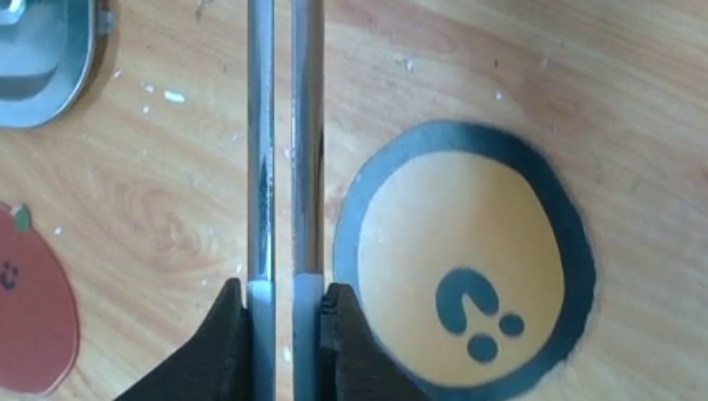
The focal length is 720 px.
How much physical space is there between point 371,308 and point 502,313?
0.043m

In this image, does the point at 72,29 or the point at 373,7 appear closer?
the point at 373,7

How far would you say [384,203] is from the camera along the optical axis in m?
0.232

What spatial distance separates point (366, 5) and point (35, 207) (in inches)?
6.31

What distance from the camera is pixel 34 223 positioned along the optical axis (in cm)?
28.8

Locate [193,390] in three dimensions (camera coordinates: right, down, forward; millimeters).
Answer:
(-20, 24, 88)

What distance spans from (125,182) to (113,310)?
0.170 feet

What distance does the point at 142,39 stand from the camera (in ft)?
0.848

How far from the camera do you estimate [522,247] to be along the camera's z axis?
0.218m

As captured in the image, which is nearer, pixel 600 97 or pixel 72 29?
pixel 600 97

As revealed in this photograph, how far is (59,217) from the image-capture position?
28.3 cm

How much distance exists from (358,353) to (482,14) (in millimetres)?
141

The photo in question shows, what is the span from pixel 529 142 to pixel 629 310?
0.057 metres

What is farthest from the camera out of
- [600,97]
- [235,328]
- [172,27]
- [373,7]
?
[172,27]

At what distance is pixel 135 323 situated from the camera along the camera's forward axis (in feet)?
0.905

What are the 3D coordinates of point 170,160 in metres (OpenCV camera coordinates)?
(-0.068, -0.015, 0.261)

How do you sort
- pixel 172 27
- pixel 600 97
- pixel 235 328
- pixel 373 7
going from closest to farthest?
pixel 235 328
pixel 600 97
pixel 373 7
pixel 172 27

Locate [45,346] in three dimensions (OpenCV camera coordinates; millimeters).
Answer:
(-129, 61, 293)

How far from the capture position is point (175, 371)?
0.094 meters

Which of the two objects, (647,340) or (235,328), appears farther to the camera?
(647,340)

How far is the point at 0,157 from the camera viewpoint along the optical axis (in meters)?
0.291

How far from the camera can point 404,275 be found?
23.3 cm
